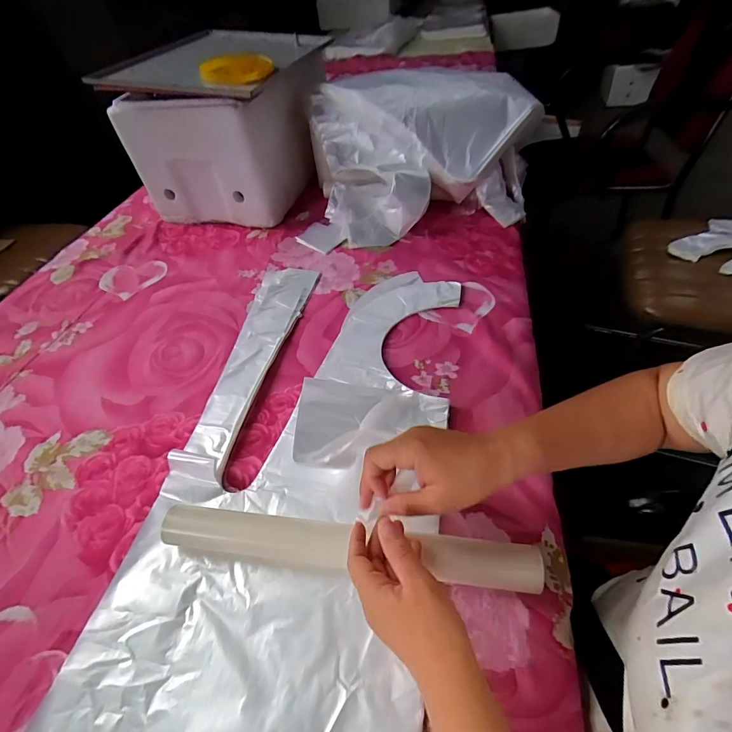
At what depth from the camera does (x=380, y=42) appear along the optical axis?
192.1 cm

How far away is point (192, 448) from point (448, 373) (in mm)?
344

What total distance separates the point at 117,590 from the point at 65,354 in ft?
1.329

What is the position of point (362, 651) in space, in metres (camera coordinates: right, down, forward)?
(-0.003, 0.246, 0.341)

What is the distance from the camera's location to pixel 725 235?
0.944m

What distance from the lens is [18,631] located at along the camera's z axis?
14.77 inches

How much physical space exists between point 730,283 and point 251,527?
105.9 centimetres

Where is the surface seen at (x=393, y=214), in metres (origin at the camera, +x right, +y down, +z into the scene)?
(0.050, -0.282, 0.737)

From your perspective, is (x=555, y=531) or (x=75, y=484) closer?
(x=555, y=531)

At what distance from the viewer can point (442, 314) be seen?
0.622 m

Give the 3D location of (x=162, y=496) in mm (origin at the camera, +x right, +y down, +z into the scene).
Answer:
(-227, 146, 444)

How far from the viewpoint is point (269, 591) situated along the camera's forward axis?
1.245 ft

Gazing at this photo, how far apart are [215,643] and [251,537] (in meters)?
0.090

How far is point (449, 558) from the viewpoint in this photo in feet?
1.173

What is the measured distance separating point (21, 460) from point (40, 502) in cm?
7.9

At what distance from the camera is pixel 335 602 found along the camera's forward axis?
14.47 inches

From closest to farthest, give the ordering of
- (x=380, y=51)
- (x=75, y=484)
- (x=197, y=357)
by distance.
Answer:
1. (x=75, y=484)
2. (x=197, y=357)
3. (x=380, y=51)

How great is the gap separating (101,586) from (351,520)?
25.4 centimetres

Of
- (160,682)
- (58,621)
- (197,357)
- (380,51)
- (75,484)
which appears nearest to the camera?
(160,682)

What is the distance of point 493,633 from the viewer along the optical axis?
0.346 metres

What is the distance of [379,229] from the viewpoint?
0.750 m

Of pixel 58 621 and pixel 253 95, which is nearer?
pixel 58 621
